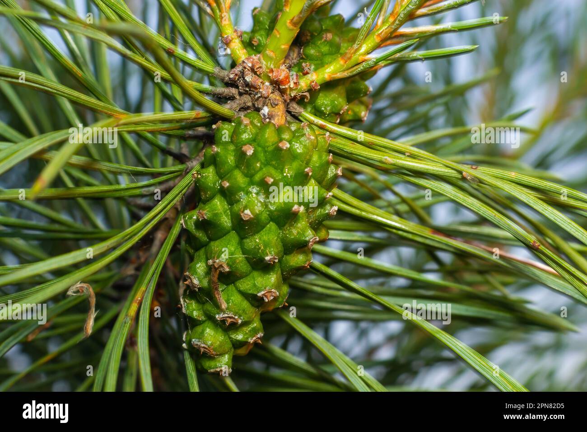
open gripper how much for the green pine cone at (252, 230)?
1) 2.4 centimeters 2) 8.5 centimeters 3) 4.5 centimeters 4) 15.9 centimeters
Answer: 1
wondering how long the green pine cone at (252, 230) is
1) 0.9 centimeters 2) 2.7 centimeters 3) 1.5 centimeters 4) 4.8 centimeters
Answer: 4
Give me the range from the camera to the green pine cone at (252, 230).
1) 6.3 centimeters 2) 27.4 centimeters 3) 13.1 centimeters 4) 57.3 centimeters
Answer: 3
